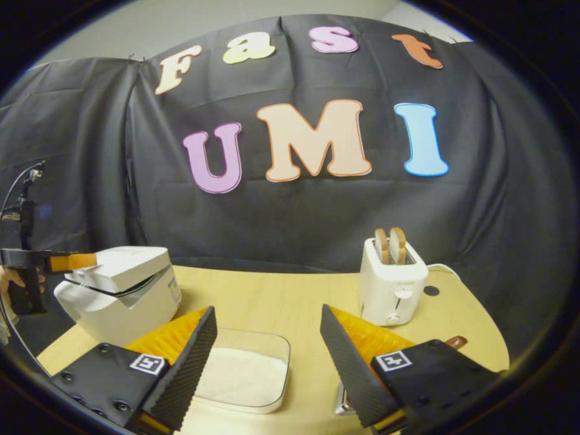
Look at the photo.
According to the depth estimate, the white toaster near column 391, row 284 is 14 inches from the camera.
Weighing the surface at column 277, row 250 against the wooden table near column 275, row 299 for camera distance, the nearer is the wooden table near column 275, row 299.
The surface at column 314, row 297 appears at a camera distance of 21 inches.
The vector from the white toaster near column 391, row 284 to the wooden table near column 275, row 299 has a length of 13 inches.
